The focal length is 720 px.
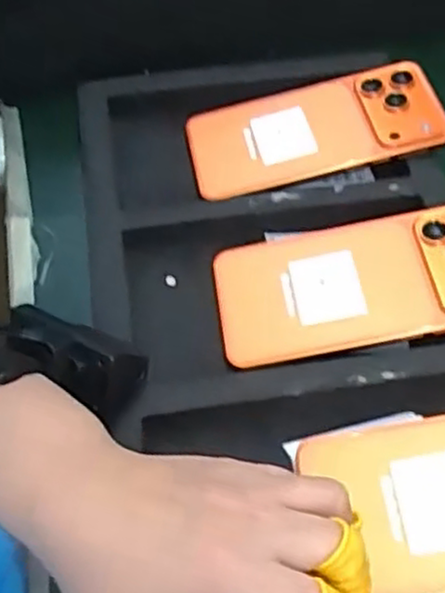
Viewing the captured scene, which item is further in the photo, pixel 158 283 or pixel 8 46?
pixel 8 46

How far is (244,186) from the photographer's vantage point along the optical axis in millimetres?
450

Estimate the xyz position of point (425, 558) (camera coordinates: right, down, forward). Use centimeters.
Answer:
(8.8, 11.3, 32.5)

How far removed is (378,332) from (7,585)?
211 mm

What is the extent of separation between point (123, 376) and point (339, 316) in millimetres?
123

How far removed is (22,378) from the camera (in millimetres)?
314

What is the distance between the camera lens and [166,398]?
1.209 feet

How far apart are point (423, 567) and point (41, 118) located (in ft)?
1.246

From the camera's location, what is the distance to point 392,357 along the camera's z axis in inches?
14.91

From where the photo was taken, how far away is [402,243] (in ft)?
1.341

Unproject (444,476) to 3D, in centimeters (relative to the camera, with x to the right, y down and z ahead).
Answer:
(10.3, 8.2, 34.1)

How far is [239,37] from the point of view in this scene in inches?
20.05

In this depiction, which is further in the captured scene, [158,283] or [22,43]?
[22,43]

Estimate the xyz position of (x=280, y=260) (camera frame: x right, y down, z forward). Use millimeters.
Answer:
(33, -21, 417)

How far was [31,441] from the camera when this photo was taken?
0.285 m

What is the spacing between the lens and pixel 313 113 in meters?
0.470

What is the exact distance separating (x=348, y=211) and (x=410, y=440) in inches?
5.62

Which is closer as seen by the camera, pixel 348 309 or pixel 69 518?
pixel 69 518

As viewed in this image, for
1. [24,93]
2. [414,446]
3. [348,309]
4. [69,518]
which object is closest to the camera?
[69,518]

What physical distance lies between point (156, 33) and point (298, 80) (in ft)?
0.350

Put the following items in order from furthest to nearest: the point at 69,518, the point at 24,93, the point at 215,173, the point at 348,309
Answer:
the point at 24,93 → the point at 215,173 → the point at 348,309 → the point at 69,518

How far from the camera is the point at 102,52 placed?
0.500 meters

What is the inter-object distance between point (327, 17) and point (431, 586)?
380 millimetres
